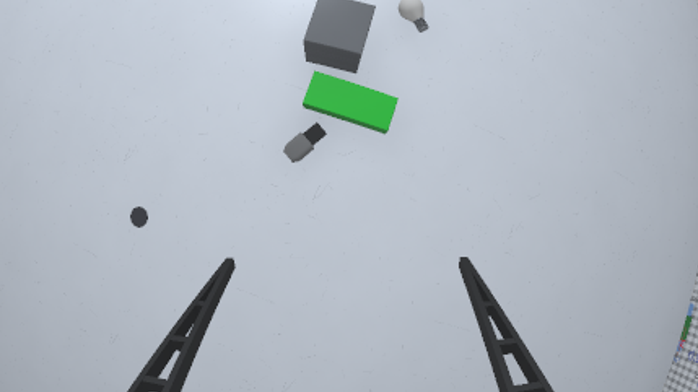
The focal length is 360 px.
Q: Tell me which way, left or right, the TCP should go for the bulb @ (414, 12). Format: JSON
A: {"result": "right"}
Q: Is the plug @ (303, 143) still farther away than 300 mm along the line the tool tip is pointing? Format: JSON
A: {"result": false}
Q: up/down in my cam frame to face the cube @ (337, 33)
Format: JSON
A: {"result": "up"}
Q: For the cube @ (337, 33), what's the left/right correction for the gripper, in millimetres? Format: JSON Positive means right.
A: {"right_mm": -15}
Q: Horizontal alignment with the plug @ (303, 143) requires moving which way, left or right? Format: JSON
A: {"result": "left"}
